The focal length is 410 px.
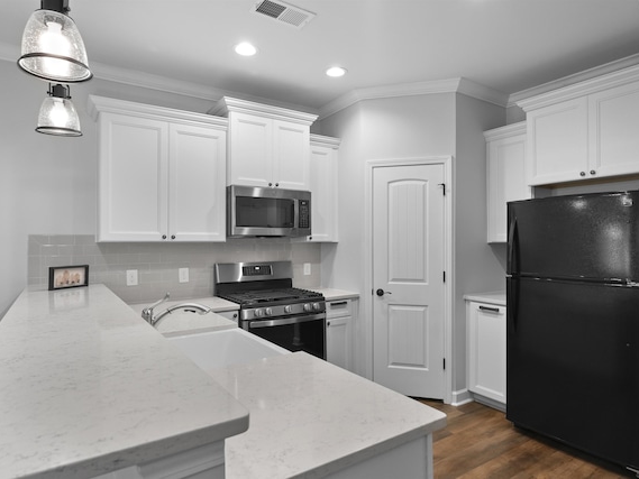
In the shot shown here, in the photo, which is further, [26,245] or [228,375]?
[26,245]

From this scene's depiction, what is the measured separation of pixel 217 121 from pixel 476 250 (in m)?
2.43

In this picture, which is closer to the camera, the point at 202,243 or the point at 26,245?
the point at 26,245

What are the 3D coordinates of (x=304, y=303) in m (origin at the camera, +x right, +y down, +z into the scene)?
(-0.12, 0.52, 3.32)

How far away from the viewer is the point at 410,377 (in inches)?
139

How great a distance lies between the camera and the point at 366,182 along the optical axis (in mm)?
3623

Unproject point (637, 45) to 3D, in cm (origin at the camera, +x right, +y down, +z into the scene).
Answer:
(218, -133, 281)

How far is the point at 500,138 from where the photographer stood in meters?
3.53

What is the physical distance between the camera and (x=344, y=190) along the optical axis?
3.86 m

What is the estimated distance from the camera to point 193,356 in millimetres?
2185

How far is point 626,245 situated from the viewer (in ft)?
7.49

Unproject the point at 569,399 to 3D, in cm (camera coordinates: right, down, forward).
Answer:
(155, 99, 253)

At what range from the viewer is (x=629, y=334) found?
2268 millimetres

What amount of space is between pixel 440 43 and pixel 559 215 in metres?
1.39

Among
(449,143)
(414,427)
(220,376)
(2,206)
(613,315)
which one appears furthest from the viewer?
(449,143)

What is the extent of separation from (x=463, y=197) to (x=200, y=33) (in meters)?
2.36

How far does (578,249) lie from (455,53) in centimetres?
159

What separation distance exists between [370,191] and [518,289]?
1.45 metres

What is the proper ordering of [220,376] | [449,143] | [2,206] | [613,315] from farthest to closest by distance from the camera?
[449,143] → [2,206] → [613,315] → [220,376]

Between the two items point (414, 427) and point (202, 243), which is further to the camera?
point (202, 243)

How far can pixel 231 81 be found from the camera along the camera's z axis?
3419 millimetres

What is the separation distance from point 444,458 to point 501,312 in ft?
3.88

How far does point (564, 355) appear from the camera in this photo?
8.37ft
